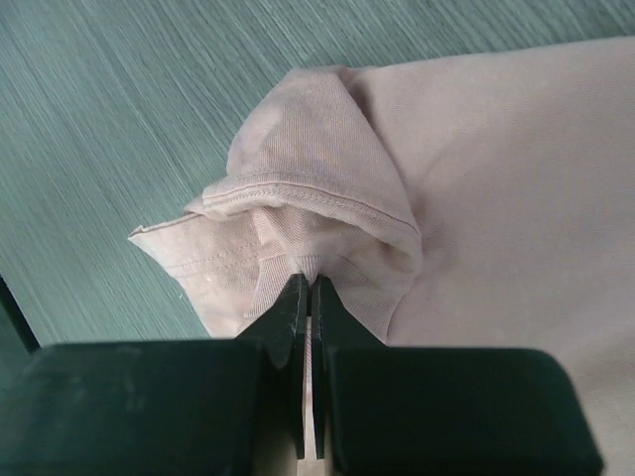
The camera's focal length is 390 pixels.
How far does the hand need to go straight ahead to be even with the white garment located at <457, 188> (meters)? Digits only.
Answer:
0.03
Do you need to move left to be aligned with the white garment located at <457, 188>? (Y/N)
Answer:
N.
